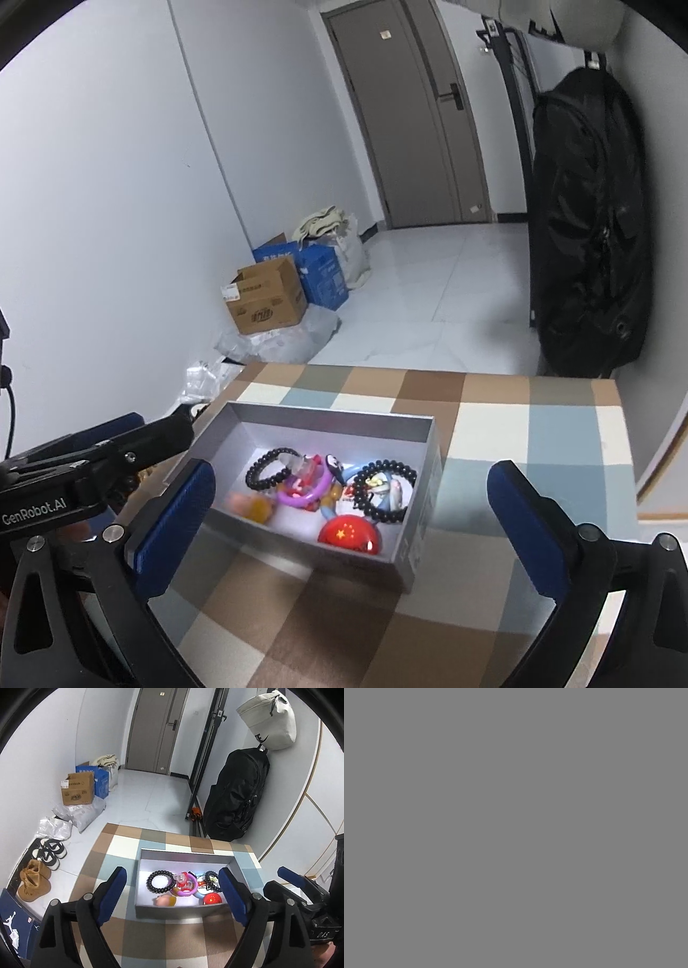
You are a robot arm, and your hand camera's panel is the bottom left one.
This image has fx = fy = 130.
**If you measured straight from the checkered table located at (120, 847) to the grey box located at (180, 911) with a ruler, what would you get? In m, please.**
About 0.187m.

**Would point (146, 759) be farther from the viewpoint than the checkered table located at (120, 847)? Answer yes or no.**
Yes.

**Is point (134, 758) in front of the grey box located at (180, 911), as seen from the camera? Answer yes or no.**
No.

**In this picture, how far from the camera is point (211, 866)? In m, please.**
About 0.250m.

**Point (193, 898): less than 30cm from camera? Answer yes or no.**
Yes.

